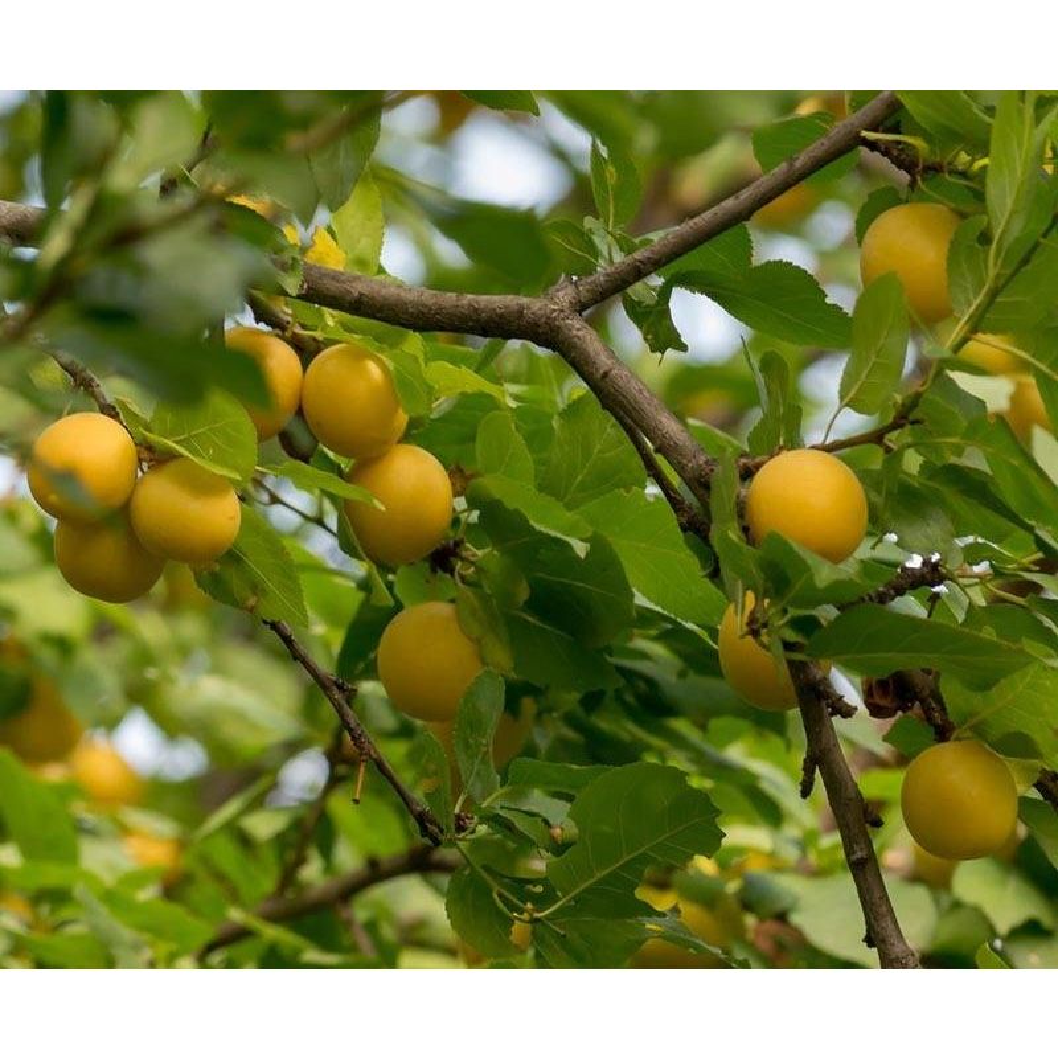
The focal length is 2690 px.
Input: what is distance of the serrated green leaf at pixel <630, 837> to the camera
a) 15.8 in
b) 28.4 in
c) 51.1 in
Output: b
Input: Give the depth of point <1007, 169> relative to the camera.
a) 11.4 in
b) 17.0 in
c) 7.7 in
d) 25.4 in
Output: d
Input: What depth does the camera see the green leaf at pixel <914, 646> at?
a) 166.8 in
b) 89.4 in
c) 47.9 in
d) 25.7 in
Output: d
Input: distance from camera to point <339, 183>?
a) 27.4 in
b) 15.0 in
c) 50.0 in
Output: a
Input: What's the depth of point <184, 517> in this frame?
a) 51.8 in
b) 27.1 in
Output: b
Input: Estimate the true distance between the serrated green leaf at pixel <630, 837> and the green leaf at pixel <914, 646>.
a) 2.4 in
b) 4.3 in
Output: b
Input: Estimate depth: point <944, 409>.
a) 26.2 in
b) 54.6 in
Output: a
Input: need distance point <1007, 169> to point <944, 409>
a) 1.7 in
b) 2.4 in
c) 3.5 in
Output: b
